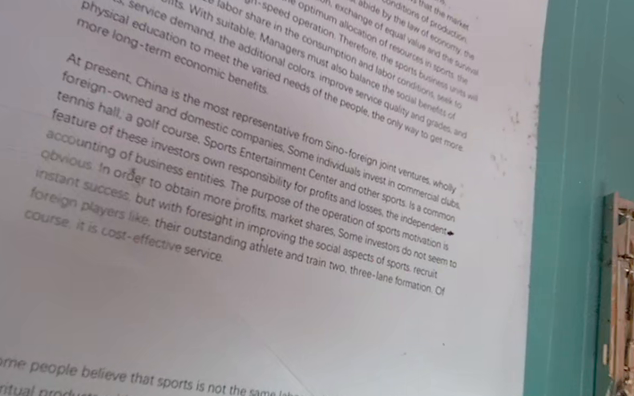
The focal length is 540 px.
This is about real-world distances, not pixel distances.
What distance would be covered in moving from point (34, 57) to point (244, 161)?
6.4 cm

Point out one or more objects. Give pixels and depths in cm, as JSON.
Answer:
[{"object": "densely printed sheet", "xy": [249, 169], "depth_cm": 17.9}]

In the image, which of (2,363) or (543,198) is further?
(543,198)

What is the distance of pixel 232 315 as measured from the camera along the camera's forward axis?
170 millimetres

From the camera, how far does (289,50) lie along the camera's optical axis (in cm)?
19.1

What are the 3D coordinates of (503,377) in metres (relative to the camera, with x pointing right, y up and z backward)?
(0.075, -0.067, -0.204)

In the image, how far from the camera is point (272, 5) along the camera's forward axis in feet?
0.63

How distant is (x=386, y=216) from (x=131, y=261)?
8.8 cm

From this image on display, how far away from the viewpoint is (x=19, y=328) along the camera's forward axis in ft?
0.49

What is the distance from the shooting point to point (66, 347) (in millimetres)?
152

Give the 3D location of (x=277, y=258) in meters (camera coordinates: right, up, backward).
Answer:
(-0.012, -0.019, -0.178)

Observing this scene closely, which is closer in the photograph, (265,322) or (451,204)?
(265,322)

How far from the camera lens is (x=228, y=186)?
0.578 feet

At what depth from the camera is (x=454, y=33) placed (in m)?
0.22

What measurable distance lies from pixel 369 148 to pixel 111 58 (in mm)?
88

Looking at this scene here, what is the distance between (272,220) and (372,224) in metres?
0.04

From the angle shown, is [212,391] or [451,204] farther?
[451,204]

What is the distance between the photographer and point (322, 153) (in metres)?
0.19
